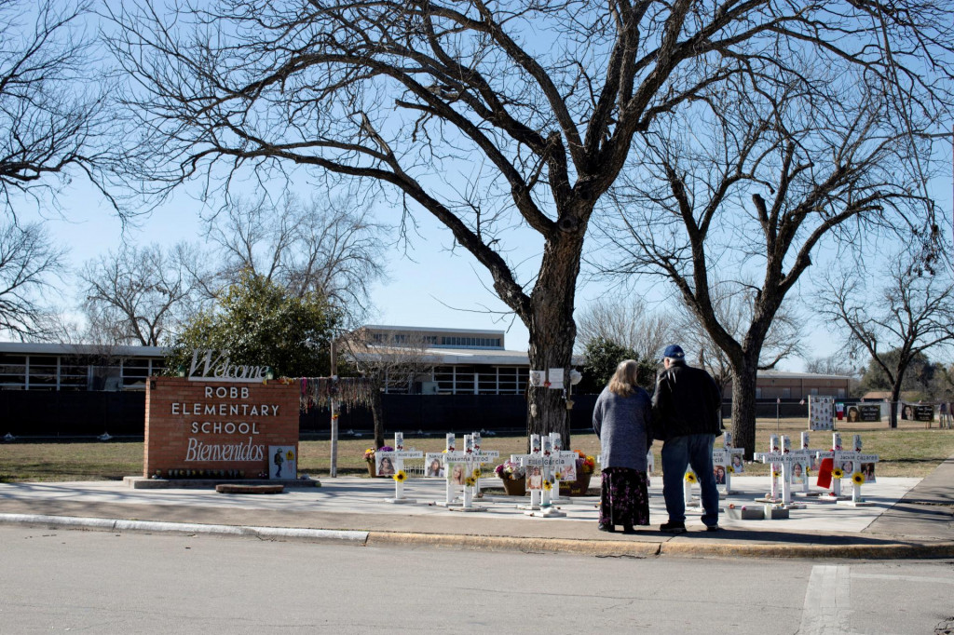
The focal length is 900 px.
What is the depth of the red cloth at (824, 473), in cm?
1239.1
